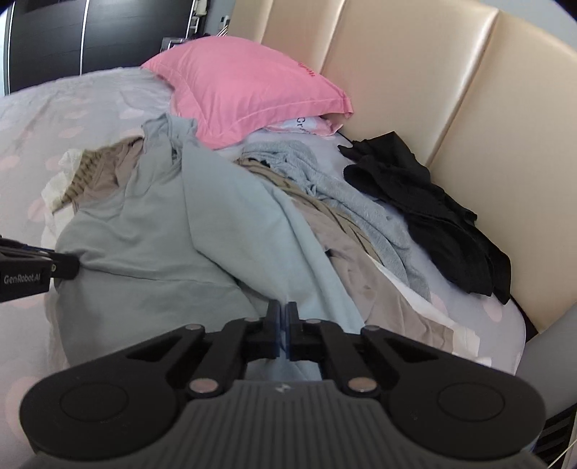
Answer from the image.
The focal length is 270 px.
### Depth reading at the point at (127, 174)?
11.5in

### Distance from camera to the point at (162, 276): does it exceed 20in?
no

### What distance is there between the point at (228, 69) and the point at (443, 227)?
24.1in

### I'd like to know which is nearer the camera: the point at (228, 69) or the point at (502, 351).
the point at (502, 351)

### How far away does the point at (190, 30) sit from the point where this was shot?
66.1in

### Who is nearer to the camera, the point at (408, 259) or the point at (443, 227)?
the point at (408, 259)

